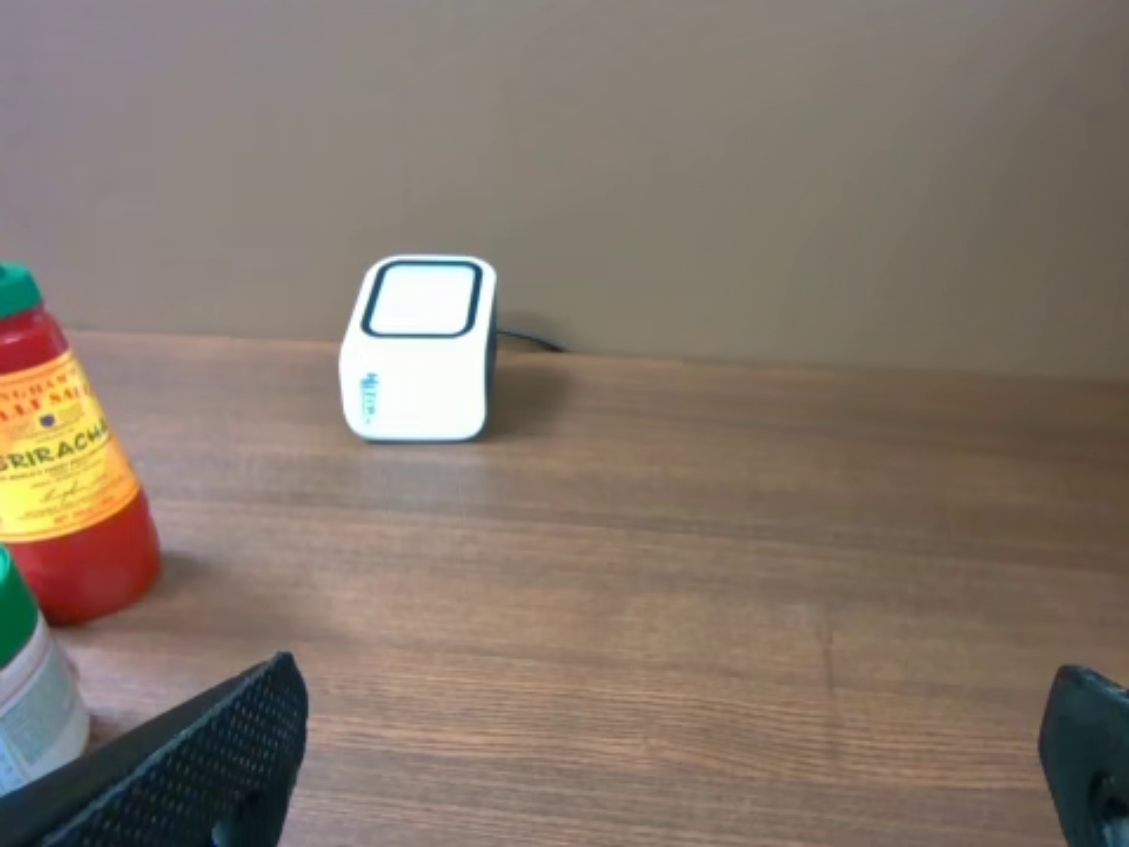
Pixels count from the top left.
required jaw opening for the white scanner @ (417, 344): 93 mm
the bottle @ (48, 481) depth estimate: 309 mm
